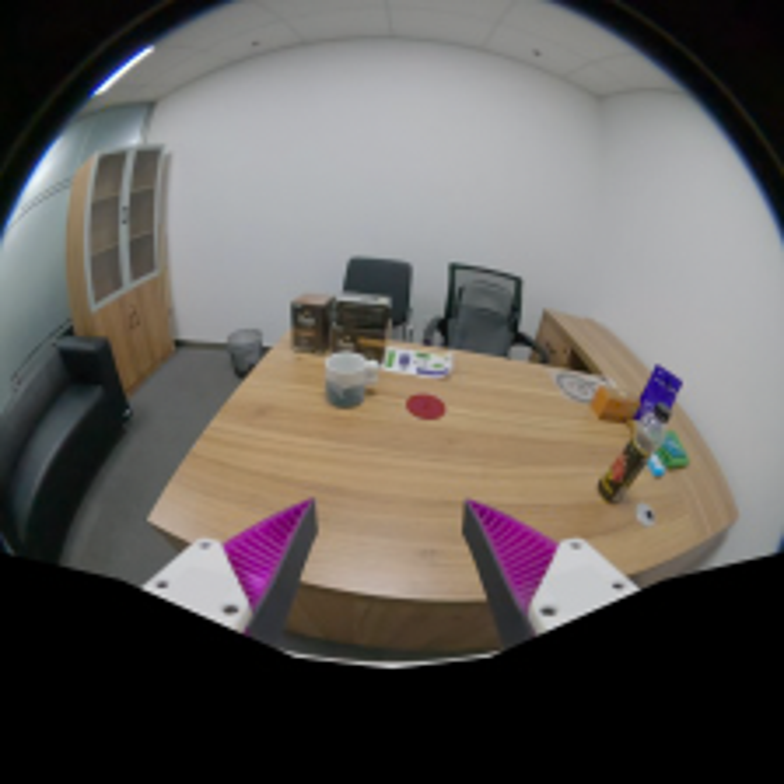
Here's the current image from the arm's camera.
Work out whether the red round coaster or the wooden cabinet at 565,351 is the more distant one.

wooden cabinet

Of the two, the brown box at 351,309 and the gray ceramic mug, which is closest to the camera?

gray ceramic mug

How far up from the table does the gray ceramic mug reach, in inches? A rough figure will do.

4

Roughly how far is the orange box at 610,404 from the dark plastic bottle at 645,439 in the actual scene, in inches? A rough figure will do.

13

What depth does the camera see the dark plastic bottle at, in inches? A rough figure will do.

16

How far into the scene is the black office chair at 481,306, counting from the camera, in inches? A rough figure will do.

57

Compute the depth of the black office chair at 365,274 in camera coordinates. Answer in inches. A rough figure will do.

66

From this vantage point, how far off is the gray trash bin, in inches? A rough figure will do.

73

